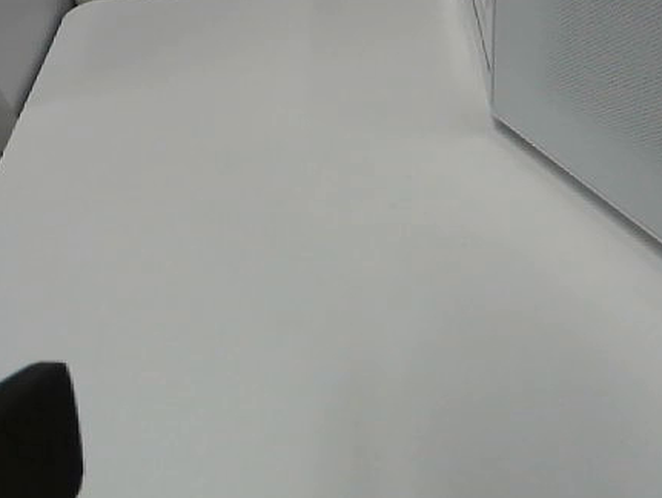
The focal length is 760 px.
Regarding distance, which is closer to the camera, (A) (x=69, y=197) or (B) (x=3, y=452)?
(B) (x=3, y=452)

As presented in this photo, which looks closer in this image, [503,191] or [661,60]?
[661,60]

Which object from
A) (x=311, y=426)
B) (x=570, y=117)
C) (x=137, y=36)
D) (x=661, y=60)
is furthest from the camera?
(x=137, y=36)

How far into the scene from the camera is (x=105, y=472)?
400mm

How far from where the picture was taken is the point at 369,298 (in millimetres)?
444

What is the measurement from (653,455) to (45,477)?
32.2 cm

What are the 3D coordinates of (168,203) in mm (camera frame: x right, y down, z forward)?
(-109, -31, 517)

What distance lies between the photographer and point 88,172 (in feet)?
1.801

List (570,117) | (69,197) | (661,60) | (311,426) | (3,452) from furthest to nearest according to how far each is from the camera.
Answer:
(69,197)
(570,117)
(311,426)
(661,60)
(3,452)

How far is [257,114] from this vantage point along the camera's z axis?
1.850 feet

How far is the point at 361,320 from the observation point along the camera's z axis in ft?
1.426

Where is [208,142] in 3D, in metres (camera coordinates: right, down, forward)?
(-0.088, -0.077, 0.552)

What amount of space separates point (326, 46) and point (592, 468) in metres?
0.385

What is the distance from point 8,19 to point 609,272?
49.0 centimetres

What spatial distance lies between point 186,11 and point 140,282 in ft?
0.971

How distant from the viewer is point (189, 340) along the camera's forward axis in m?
0.444

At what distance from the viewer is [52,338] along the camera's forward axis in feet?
1.506

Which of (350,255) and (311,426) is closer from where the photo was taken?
(311,426)

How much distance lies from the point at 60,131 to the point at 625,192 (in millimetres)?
406

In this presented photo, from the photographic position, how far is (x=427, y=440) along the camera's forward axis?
1.258ft

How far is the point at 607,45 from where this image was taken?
1.261 ft

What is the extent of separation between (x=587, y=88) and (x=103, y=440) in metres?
0.322

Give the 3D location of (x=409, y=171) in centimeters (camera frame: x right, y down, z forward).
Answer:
(5.3, -5.2, 50.5)
